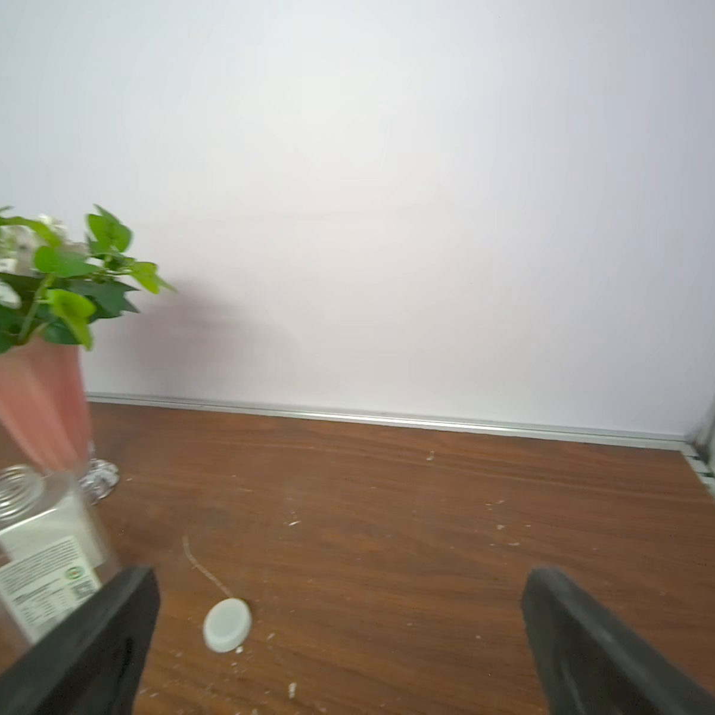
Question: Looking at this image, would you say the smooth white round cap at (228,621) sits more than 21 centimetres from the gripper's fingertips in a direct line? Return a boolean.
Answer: true

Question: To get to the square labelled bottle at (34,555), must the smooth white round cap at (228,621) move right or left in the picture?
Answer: left

